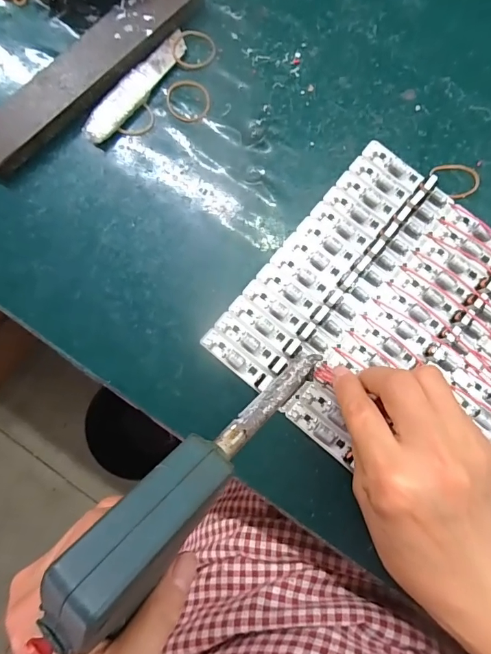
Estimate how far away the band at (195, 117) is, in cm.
30.6
